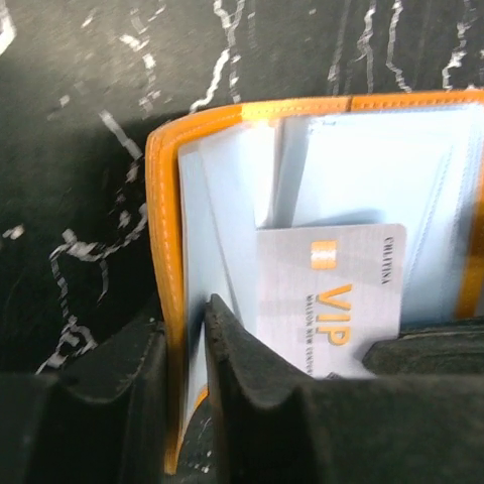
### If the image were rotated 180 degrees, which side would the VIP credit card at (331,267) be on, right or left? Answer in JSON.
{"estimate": "left"}

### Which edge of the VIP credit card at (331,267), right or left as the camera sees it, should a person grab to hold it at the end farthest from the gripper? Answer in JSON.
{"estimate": "right"}

